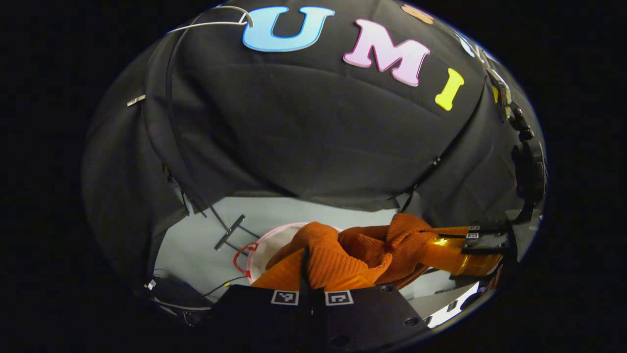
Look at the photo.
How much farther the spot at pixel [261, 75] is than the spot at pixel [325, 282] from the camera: 0.325 metres.
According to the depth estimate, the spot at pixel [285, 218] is 0.951 metres from the camera.
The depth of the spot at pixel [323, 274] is 0.090 metres.
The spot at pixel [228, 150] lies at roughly 0.666 metres from the camera.
